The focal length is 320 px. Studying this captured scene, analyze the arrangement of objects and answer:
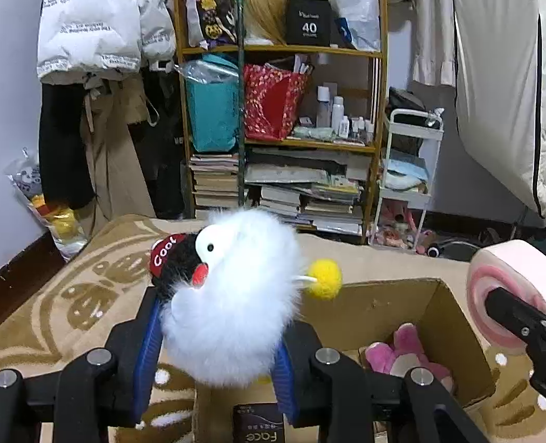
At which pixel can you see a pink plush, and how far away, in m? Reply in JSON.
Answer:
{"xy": [399, 350], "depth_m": 0.298}

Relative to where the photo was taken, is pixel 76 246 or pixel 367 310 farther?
pixel 76 246

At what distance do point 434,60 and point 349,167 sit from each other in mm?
533

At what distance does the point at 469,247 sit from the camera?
1.244 meters

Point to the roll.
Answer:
(521,285)

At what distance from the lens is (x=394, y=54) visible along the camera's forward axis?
3.605ft

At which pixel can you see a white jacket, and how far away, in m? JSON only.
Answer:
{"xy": [98, 0], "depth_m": 0.592}

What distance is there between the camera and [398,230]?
4.052ft

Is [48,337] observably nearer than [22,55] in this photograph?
Yes

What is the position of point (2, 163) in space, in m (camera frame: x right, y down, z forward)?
(-0.948, -0.209, 0.825)

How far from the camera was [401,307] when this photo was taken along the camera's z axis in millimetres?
315

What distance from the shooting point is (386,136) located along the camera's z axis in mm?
1001

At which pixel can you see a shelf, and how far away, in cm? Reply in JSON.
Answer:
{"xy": [282, 54], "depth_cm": 95.8}

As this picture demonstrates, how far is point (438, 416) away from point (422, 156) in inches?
53.83

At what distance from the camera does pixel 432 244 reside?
1.270 m

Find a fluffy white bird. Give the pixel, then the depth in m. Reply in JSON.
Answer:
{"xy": [235, 306], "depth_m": 0.088}

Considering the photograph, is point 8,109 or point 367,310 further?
point 8,109

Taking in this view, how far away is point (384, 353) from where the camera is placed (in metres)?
0.307

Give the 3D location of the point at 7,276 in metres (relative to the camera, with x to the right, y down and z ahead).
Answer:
(-1.000, 0.227, 0.901)

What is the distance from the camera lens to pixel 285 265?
9.9cm

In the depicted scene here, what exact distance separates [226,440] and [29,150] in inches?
47.56

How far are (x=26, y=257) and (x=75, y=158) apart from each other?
0.499m

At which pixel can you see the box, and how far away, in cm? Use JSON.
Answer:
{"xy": [383, 311], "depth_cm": 31.4}
